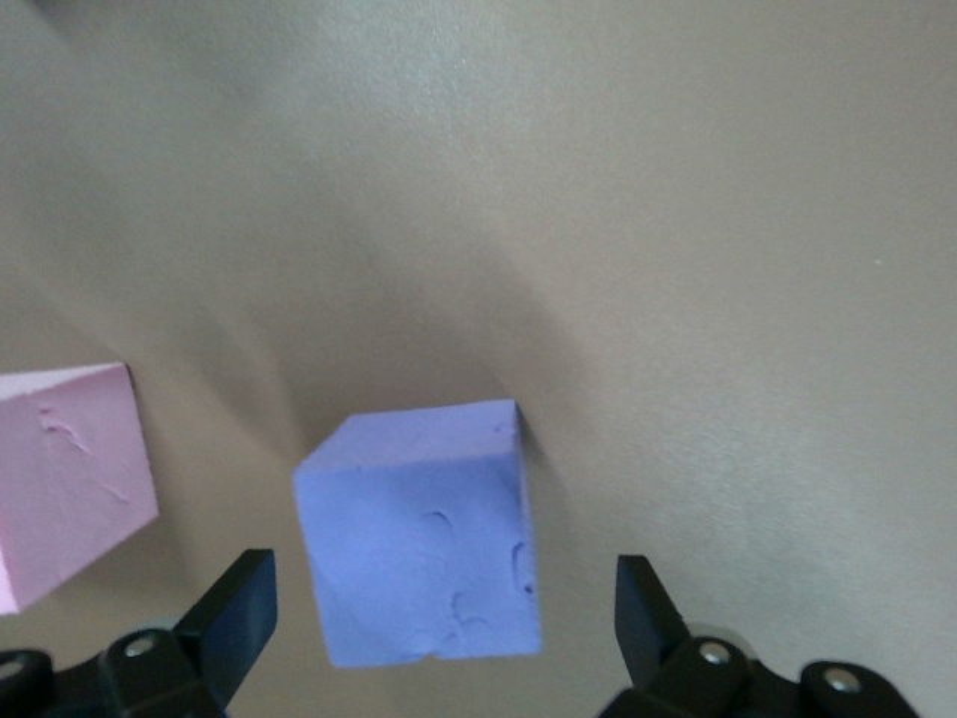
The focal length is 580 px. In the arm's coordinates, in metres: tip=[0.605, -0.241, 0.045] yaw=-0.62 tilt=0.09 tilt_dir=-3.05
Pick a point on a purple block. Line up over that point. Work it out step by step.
Purple block: pixel (419, 555)
Going straight down, the gripper lands at: (446, 584)
Gap right in the image: about -0.006 m
Gap up in the image: about 0.013 m
Image right, in the arm's axes = (cos(yaw), sin(yaw)) = (cos(-0.62), sin(-0.62)) = (0.814, -0.581)
Image up, in the arm's axes = (-sin(yaw), cos(yaw)) = (0.581, 0.814)
Move = gap right * image right + gap up * image up = -0.006 * (0.814, -0.581) + 0.013 * (0.581, 0.814) = (0.003, 0.014) m
Goal = tip + move = (0.605, -0.241) + (0.003, 0.014) = (0.608, -0.227) m
Distance to move = sqrt(0.003^2 + 0.014^2) = 0.014 m
Lined up to begin with (within 0.02 m)? 0.014 < 0.02, so yes
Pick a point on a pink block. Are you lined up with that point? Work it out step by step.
Pink block: pixel (68, 479)
Going straight down, the gripper lands at: (446, 584)
Gap right in the image: about -0.123 m
Gap up in the image: about 0.025 m
Image right, in the arm's axes = (cos(yaw), sin(yaw)) = (cos(-0.62), sin(-0.62)) = (0.814, -0.581)
Image up, in the arm's axes = (-sin(yaw), cos(yaw)) = (0.581, 0.814)
Move = gap right * image right + gap up * image up = -0.123 * (0.814, -0.581) + 0.025 * (0.581, 0.814) = (-0.086, 0.092) m
Goal = tip + move = (0.605, -0.241) + (-0.086, 0.092) = (0.519, -0.149) m
Distance to move = sqrt((-0.086)^2 + 0.092^2) = 0.126 m
Lined up (within 0.02 m)? 0.126 >= 0.02, so no
